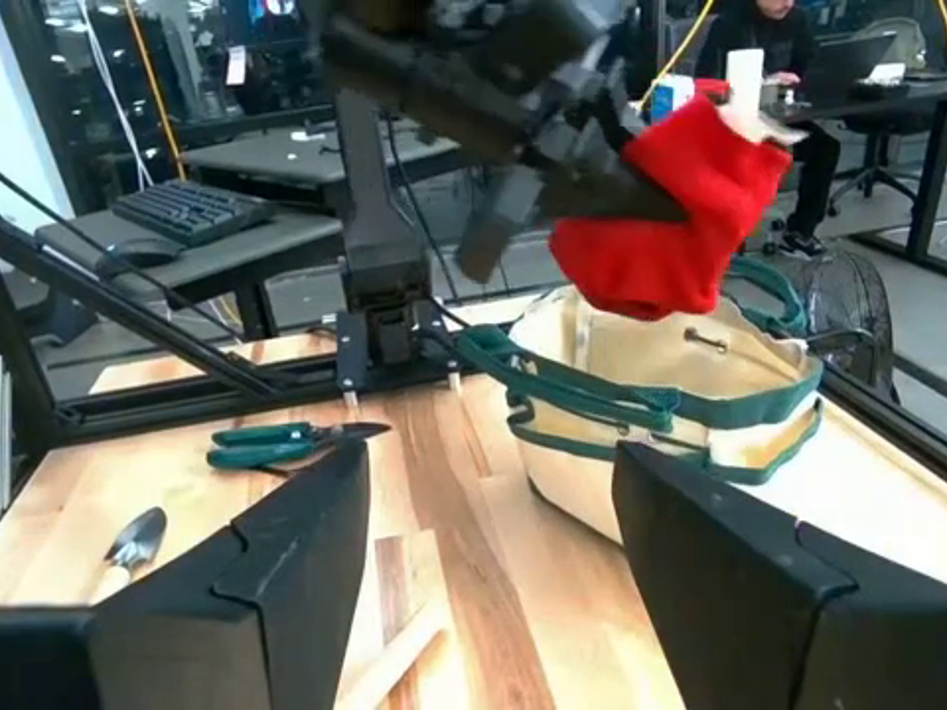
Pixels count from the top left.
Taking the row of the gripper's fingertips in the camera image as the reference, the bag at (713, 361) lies above it.
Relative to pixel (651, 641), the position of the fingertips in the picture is higher.
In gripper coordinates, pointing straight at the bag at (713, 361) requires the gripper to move down.
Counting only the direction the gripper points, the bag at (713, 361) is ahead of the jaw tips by 30.0 centimetres.
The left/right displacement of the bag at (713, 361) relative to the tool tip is 16.9 centimetres to the right.
